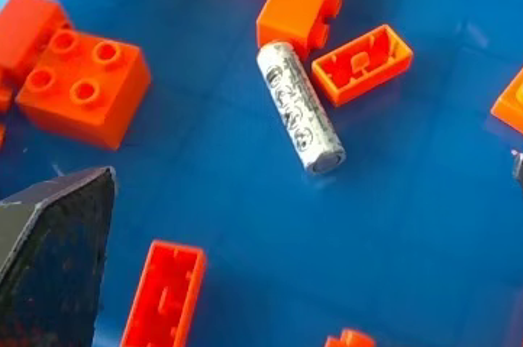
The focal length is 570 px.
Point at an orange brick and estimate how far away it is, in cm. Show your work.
Location: (84, 88)
Edges: (38, 62), (136, 111)
Size in the image = √((136 − 38)² + (111 − 62)²) = 110 px
Actual size ≈ 3.4 cm
Distance from the camera = focal length × actual size ÷ size in the image = 570 × 3.4 ÷ 110 = 17.6 cm
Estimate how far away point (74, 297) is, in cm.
8.0
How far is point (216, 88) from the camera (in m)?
0.196
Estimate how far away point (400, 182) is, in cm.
17.7
